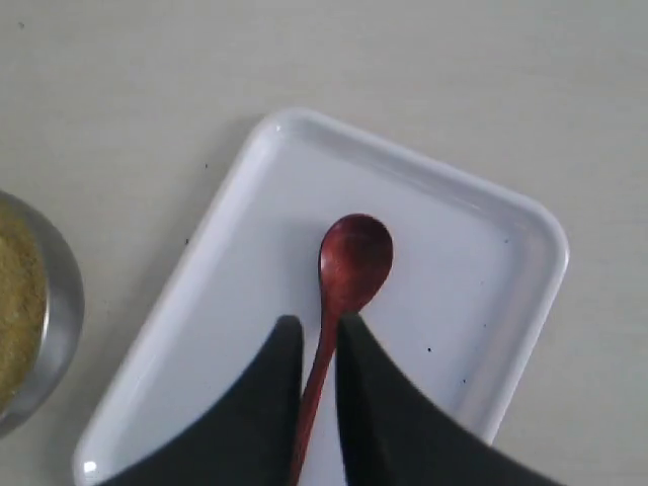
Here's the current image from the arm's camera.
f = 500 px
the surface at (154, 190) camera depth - 33.1 centimeters.
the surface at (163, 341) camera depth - 30.0 centimeters.
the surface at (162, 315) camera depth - 30.0 centimeters.
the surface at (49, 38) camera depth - 38.1 centimeters.
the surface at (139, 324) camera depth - 30.7 centimeters.
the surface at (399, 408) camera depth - 8.0 centimeters.
